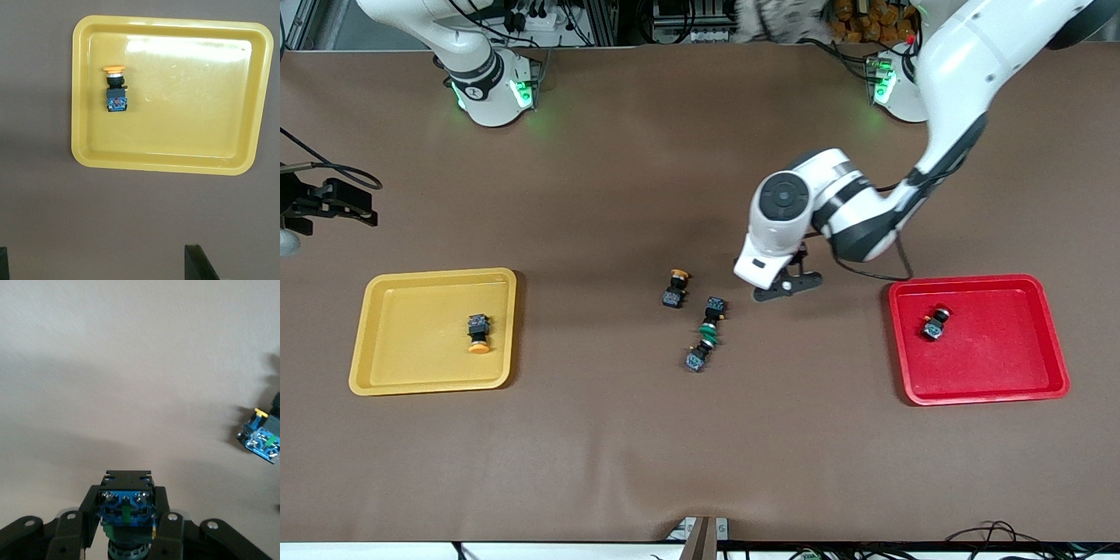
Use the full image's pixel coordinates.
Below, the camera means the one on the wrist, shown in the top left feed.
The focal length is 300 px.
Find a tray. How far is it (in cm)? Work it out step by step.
Pixel: (192, 109)
Opposite edges: (71, 90), (264, 100)
Size in pixels = sqrt((264 - 71)^2 + (100 - 90)^2) = 193 px
True size ≈ 33.5 cm
Depth = focal length * true size / size in pixels = 300 * 33.5 / 193 = 52.1 cm
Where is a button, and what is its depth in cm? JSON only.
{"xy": [114, 90], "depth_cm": 51.8}
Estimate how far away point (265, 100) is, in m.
0.534
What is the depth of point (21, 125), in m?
0.568
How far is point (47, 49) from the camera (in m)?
0.533
